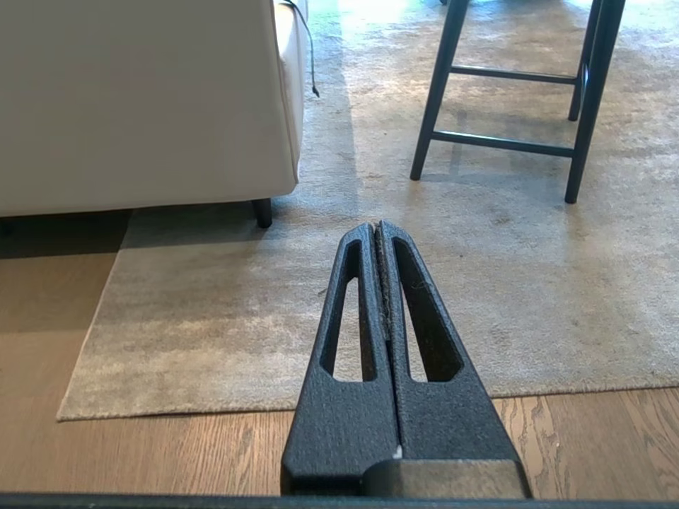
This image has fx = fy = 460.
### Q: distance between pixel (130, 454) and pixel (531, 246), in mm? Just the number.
868

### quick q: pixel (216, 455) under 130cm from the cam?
yes

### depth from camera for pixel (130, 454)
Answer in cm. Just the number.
74.4

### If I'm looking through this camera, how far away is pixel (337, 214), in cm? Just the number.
108.1

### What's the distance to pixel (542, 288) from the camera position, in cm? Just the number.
91.1

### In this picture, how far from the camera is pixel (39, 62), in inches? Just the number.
27.5

